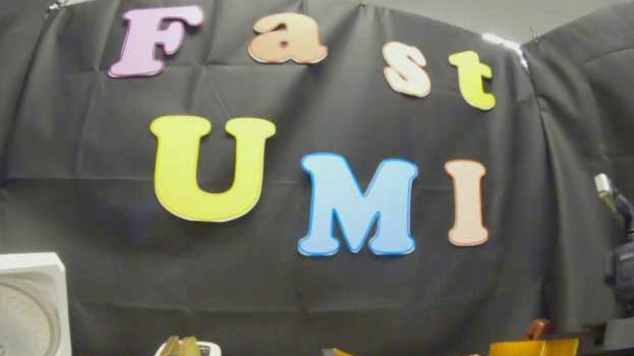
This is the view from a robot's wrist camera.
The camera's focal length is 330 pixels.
Is the camera closer to the point at x=167, y=287 than to the point at x=343, y=41? Yes or no? Answer: yes
From the camera, how far is the point at x=261, y=349? Tell me briefly. Answer: 32.8 inches.
Determine whether the point at x=464, y=155 is located at a distance greater than 95 inches from the camera. Yes or no? Answer: no
Range to the point at x=508, y=90? Tell me briefly. Answer: Looks like 45.4 inches.
Which has the lower depth value, the point at x=27, y=119 or the point at x=125, y=21? Tell me briefly. Answer: Looks like the point at x=27, y=119.
Estimate the distance that separates the point at x=508, y=90 and the point at x=464, y=155. Tell me briefly. Answer: 17.6 inches
Tell me the distance between the point at x=125, y=21 and the point at x=167, y=287. Tell me briefly. Answer: Best guess: 40.8 inches.
